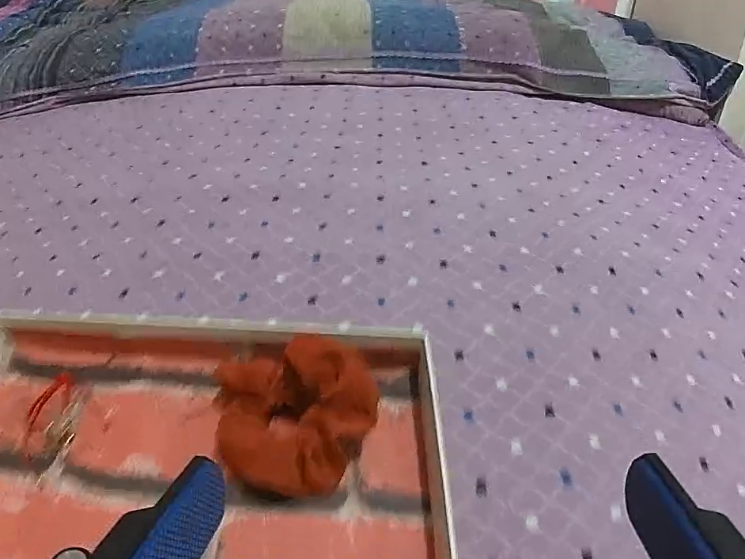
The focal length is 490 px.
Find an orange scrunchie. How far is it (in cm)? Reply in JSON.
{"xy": [322, 385], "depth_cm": 25.4}
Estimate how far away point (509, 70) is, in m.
0.84
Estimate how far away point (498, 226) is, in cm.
47.7
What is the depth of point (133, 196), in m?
0.46
